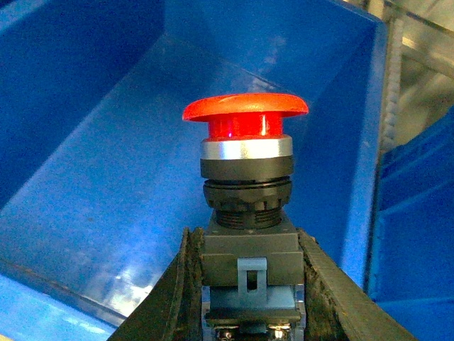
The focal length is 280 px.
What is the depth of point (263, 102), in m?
0.080
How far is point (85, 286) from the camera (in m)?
0.285
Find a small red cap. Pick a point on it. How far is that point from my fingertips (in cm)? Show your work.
Where the fingertips would meet: pixel (249, 237), depth ~ 10.0 cm
Small red cap: pixel (242, 116), depth ~ 8.3 cm
Forward = object depth - fingertip depth = 8.3 - 10.0 = -1.7 cm
Right of the fingertips ~ -0.3 cm
Down from the fingertips ~ -3.9 cm
Distance = sqrt(forward**2 + right**2 + down**2) = sqrt((-1.7)**2 + (-0.3)**2 + (-3.9)**2) = 4.3 cm
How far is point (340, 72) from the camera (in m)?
0.454
